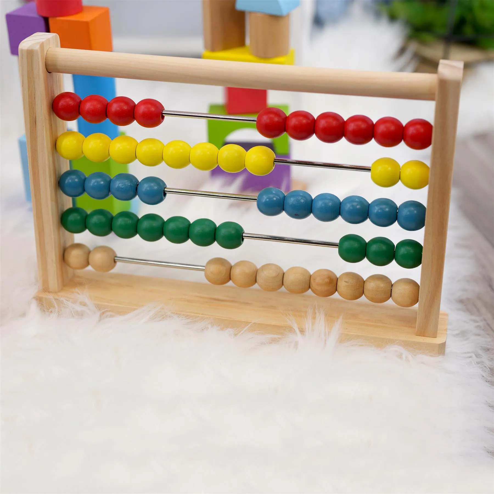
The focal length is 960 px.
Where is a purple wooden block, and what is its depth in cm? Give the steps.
Pixel: (255, 180)
Edge pixels: (213, 169), (290, 176)
Size in pixels = √((290 - 213)² + (176 - 169)²) = 77 px
Real size ≈ 6.7 cm
Distance from the camera = focal length · real size / size in pixels = 960 · 6.7 / 77 = 83.5 cm
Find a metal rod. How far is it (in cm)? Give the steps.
Pixel: (289, 240)
Edge pixels: (242, 235), (337, 245)
Size in pixels = √((337 - 242)² + (245 - 235)²) = 96 px
Real size ≈ 6.6 cm
Distance from the camera = focal length · real size / size in pixels = 960 · 6.6 / 96 = 66.0 cm
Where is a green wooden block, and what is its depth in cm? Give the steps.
Pixel: (230, 126)
Edge pixels: (207, 122), (287, 139)
Size in pixels = √((287 - 207)² + (139 - 122)²) = 82 px
Real size ≈ 7.0 cm
Distance from the camera = focal length · real size / size in pixels = 960 · 7.0 / 82 = 82.0 cm
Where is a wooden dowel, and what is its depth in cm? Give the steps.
Pixel: (241, 74)
Edge pixels: (46, 59), (434, 89)
Size in pixels = √((434 - 46)² + (89 - 59)²) = 389 px
Real size ≈ 24.7 cm
Distance from the camera = focal length · real size / size in pixels = 960 · 24.7 / 389 = 61.0 cm
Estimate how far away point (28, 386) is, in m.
0.618
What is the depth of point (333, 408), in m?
0.604
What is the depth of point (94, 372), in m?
0.627
